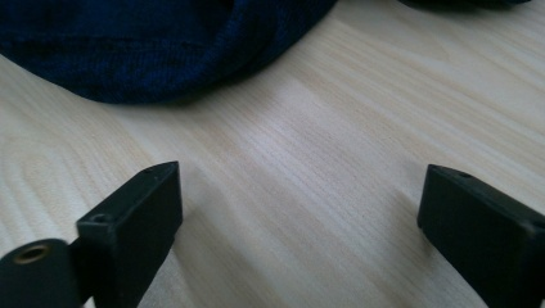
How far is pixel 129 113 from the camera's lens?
0.404ft

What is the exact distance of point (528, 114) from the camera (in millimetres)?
121

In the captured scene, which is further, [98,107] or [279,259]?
[98,107]

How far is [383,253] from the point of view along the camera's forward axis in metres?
0.097

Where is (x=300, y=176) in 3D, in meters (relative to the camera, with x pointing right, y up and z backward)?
(0.011, -0.009, -0.110)

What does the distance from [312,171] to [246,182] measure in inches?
1.05

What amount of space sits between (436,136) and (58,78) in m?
0.169

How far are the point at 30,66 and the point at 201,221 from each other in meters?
0.108

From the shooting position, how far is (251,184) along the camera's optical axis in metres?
0.109

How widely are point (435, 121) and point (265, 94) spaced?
0.246ft

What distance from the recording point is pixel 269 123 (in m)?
0.120

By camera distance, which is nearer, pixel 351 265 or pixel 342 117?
pixel 351 265

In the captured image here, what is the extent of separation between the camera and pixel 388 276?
94 mm

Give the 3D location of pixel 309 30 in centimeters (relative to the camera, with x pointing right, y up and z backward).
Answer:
(2.0, 6.5, -14.4)

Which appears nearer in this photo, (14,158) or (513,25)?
(14,158)

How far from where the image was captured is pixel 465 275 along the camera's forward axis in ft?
0.226

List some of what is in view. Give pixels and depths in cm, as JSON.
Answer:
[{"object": "knit", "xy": [160, 44], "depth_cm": 13.0}]

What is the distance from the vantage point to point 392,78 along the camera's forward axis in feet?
0.426
